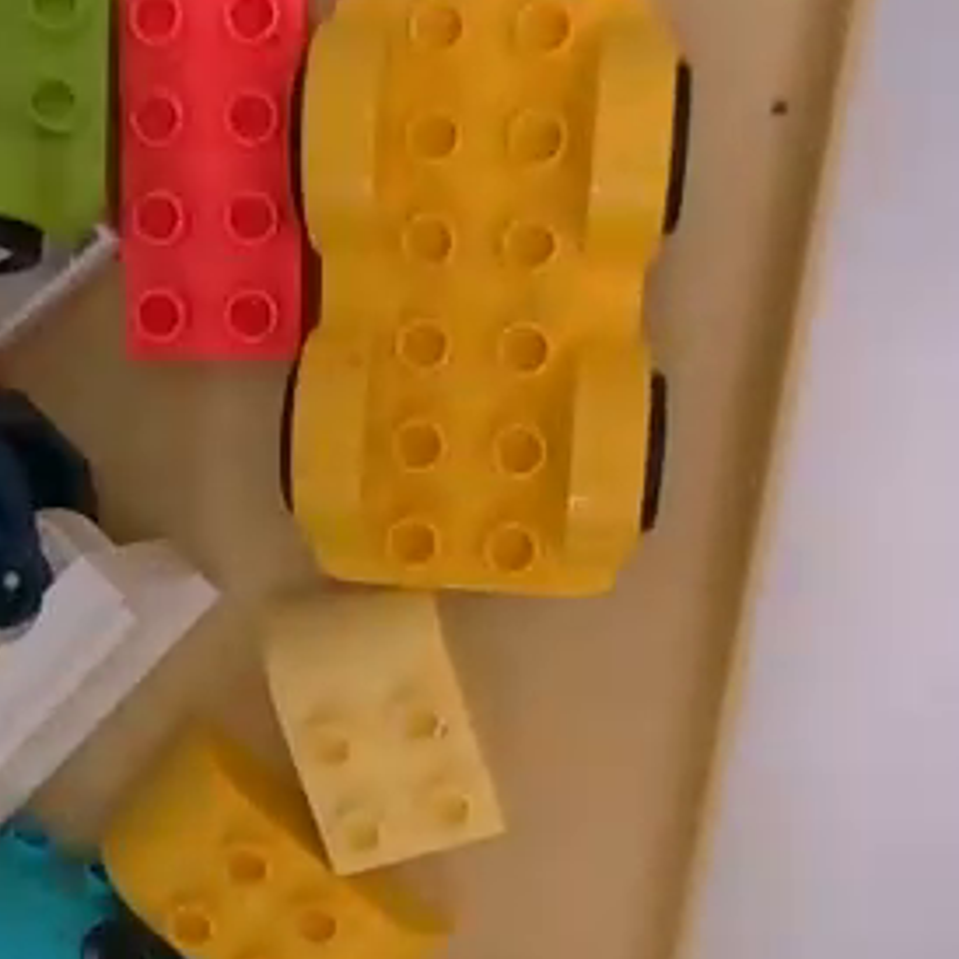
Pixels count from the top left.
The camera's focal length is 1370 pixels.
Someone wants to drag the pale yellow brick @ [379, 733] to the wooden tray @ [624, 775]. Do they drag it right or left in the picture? Right.
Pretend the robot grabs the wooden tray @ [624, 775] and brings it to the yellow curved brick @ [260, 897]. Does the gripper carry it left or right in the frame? Left.
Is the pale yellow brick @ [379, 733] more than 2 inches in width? No.
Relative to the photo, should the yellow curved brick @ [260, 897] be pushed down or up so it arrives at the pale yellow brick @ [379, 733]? Up.
